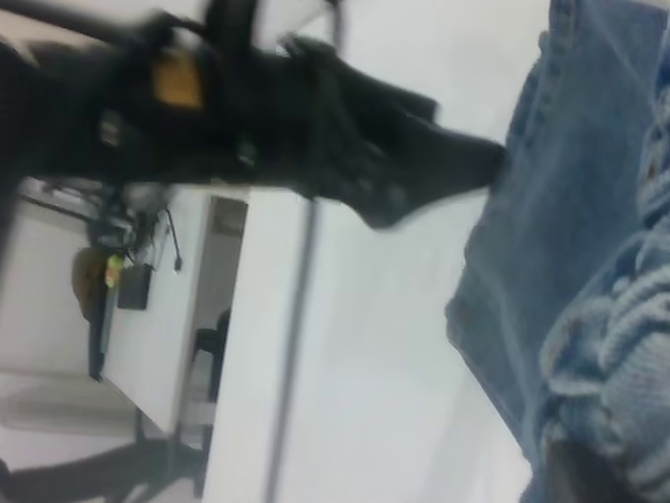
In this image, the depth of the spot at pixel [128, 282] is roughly 253cm.
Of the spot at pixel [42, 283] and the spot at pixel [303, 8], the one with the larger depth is the spot at pixel [42, 283].
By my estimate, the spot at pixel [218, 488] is 95cm from the camera.
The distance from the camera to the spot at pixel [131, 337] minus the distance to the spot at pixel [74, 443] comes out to -69cm.
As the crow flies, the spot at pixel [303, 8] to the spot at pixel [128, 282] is 178cm.
